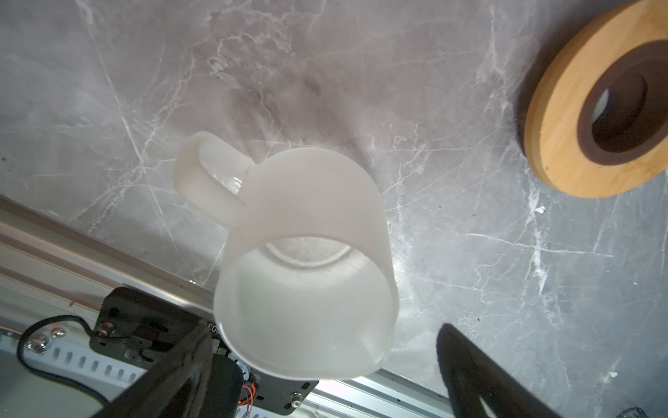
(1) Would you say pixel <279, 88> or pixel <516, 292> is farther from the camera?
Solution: pixel <516, 292>
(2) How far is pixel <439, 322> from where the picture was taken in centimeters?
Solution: 22.0
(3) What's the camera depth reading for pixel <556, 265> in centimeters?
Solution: 20.1
